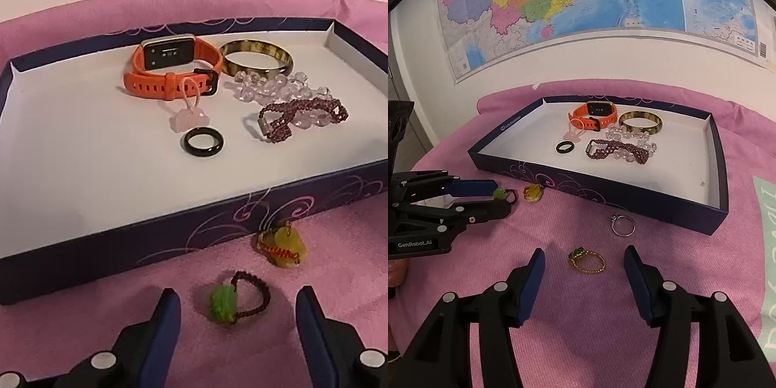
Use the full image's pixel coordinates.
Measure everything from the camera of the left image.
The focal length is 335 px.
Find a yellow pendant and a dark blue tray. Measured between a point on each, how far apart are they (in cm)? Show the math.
Yellow pendant: pixel (282, 247), depth ≈ 14.1 cm
Dark blue tray: pixel (343, 191), depth ≈ 15.7 cm
Gap in the image plane ≈ 4.1 cm
Depth gap = 15.7 - 14.1 = 1.6 cm
Total distance = sqrt(gap in the image plane^2 + depth gap^2) = sqrt(4.1^2 + 1.6^2) = 4.4 cm
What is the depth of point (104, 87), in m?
0.21
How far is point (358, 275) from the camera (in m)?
0.14
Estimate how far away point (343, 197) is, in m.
0.16
